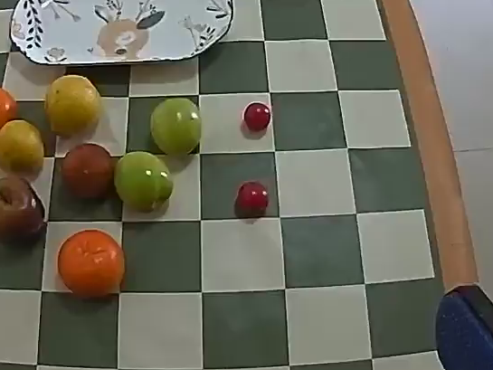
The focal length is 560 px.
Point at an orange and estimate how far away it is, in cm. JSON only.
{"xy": [90, 260], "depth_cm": 49.0}
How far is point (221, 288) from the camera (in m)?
0.517
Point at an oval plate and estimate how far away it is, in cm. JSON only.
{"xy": [129, 11], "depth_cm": 68.3}
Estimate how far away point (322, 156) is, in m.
0.583
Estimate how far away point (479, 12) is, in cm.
162.2
